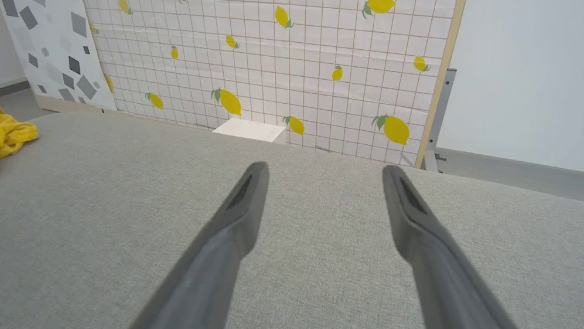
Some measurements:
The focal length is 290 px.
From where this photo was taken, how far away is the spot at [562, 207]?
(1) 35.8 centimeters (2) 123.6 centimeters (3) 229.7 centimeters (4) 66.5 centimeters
(1) 35.8 centimeters
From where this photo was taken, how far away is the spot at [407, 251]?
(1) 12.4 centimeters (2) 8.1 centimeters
(2) 8.1 centimeters
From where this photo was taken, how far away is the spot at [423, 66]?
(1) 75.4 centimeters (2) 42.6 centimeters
(1) 75.4 centimeters
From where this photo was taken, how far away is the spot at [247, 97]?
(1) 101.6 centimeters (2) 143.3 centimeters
(1) 101.6 centimeters
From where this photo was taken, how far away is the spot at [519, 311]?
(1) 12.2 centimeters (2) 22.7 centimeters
(2) 22.7 centimeters
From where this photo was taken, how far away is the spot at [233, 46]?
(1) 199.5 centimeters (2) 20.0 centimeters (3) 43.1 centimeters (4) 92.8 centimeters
(4) 92.8 centimeters
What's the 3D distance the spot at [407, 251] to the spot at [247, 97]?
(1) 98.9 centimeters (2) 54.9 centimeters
(1) 98.9 centimeters
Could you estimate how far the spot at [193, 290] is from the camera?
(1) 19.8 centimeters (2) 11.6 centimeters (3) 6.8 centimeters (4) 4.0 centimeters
(3) 6.8 centimeters
